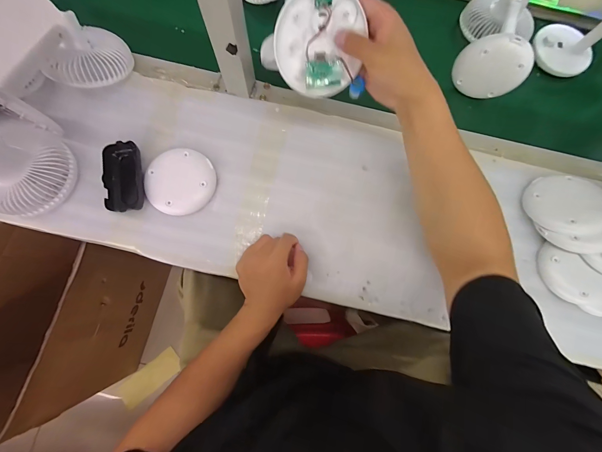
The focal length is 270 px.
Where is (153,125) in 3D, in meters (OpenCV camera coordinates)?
(-0.253, -0.172, 0.455)

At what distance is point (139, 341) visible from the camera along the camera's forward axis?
1.06m

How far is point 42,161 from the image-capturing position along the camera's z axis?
1.311ft

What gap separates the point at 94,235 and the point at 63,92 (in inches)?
10.23

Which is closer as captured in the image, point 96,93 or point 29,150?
point 29,150

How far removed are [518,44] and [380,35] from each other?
0.25 m

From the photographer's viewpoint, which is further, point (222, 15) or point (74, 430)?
point (74, 430)

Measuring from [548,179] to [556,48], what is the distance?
11.19 inches

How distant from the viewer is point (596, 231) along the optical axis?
1.264 feet

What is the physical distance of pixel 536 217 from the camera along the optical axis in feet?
1.40

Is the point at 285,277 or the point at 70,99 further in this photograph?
the point at 70,99

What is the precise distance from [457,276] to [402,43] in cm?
28.4

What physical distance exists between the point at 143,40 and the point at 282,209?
2.219 feet

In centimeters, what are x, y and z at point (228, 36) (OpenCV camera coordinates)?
(-9.6, -25.0, 35.1)

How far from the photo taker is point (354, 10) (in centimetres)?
30.1

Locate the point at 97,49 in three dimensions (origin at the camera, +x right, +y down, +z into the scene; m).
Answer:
(-0.326, -0.283, 0.426)

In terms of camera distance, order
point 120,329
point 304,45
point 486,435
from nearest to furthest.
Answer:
point 486,435 < point 304,45 < point 120,329

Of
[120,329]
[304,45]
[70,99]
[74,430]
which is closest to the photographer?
[304,45]

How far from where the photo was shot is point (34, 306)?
0.92 m

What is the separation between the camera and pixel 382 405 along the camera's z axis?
25.1cm

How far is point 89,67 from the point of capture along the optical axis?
42.5 cm

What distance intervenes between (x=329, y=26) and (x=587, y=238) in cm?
46.7

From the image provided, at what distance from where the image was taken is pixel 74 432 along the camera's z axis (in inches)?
44.92
